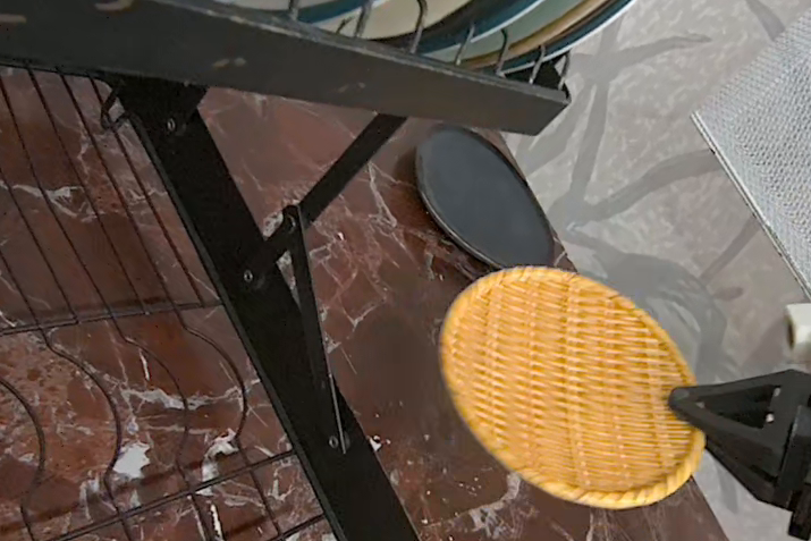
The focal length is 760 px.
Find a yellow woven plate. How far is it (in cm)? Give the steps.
Pixel: (563, 370)
Edge pixels: (451, 306), (694, 468)
Size in the image = sqrt((694 - 451)^2 + (468 - 306)^2) = 292 px
True size ≈ 18.0 cm
Depth = focal length * true size / size in the image = 760 * 18.0 / 292 = 46.8 cm
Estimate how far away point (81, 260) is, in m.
0.404
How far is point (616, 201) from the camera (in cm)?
86.9
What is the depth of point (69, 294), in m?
0.391
